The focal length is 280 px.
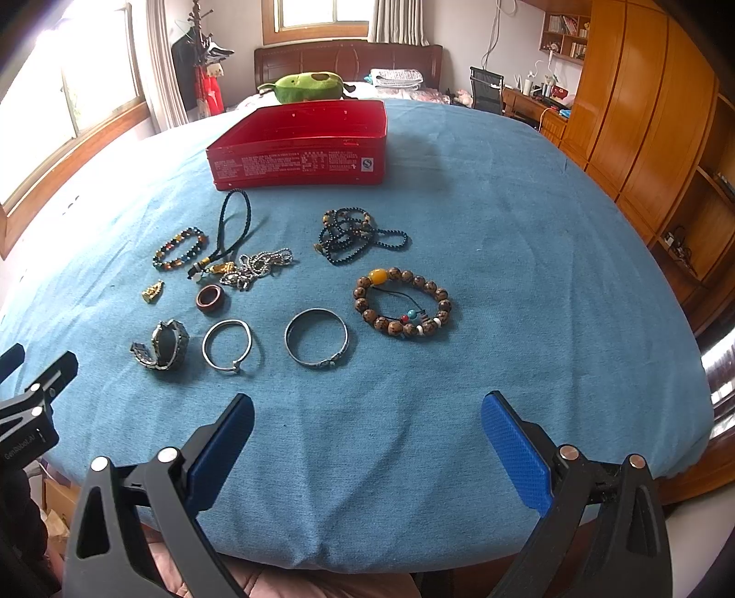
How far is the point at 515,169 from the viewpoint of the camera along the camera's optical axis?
0.411 meters

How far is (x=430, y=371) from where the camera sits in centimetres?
20.3

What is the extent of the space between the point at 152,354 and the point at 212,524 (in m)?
0.154

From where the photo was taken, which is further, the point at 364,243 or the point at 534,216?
the point at 534,216

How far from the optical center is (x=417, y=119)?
20.97 inches

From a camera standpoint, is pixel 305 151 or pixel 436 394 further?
pixel 305 151

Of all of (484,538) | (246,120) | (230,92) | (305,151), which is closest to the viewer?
(484,538)

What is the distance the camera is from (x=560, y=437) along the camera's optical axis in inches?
6.70

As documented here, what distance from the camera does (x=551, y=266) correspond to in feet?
0.899

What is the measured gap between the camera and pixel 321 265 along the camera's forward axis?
258 mm

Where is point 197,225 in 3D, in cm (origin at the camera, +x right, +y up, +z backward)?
(-21.2, 11.1, -29.5)

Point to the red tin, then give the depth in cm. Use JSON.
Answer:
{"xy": [299, 168], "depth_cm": 32.2}

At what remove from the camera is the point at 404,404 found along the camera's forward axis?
189 mm

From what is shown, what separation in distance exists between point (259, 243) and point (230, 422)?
22.9 cm

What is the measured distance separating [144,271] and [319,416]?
271mm

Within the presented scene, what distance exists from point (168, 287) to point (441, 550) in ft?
1.086

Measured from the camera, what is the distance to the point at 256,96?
1834 mm

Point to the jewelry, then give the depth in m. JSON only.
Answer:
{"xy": [317, 338], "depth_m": 0.217}

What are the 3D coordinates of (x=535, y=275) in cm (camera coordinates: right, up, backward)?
(18.1, 4.1, -26.4)
